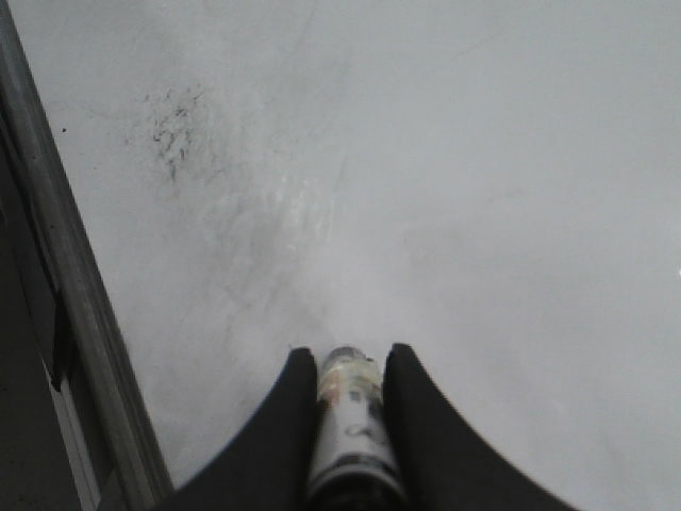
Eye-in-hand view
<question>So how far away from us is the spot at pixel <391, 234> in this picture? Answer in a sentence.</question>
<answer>That's 21.7 cm.</answer>
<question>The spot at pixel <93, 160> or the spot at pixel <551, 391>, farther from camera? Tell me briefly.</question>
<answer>Looks like the spot at pixel <93, 160>.</answer>
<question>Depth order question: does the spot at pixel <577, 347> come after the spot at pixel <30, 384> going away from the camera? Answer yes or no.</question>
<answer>No.</answer>
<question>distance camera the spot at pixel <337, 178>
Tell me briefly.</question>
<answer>Depth: 23.2 cm.</answer>
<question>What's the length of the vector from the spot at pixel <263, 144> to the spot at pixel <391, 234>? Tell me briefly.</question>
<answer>Just about 8.1 cm.</answer>
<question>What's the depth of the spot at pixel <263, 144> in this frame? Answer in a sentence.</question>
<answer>The camera is 25.1 cm from the spot at pixel <263, 144>.</answer>
